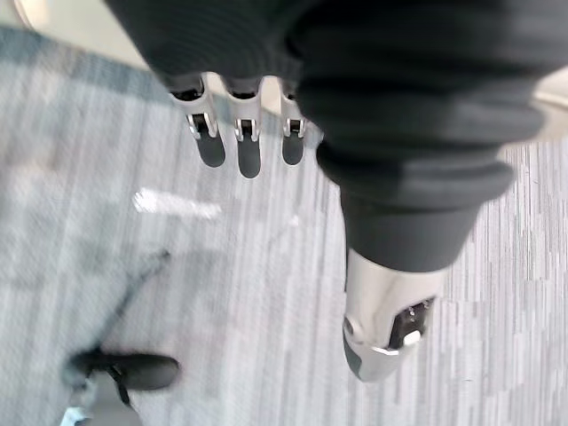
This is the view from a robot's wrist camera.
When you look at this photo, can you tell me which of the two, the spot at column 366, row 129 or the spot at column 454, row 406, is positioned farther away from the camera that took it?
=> The spot at column 454, row 406.
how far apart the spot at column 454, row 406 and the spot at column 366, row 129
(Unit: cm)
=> 126.9 centimeters.
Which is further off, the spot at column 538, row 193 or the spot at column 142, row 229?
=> The spot at column 538, row 193.
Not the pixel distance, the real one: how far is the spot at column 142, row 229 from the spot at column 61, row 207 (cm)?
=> 13.1 centimeters.
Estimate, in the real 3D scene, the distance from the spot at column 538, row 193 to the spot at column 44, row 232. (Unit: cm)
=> 199.6 centimeters.
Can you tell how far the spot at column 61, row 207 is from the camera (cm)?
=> 47.4 centimeters.
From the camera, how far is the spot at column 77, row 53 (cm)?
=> 49.9 centimeters.
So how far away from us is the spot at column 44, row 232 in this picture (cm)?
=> 46.0 centimeters.
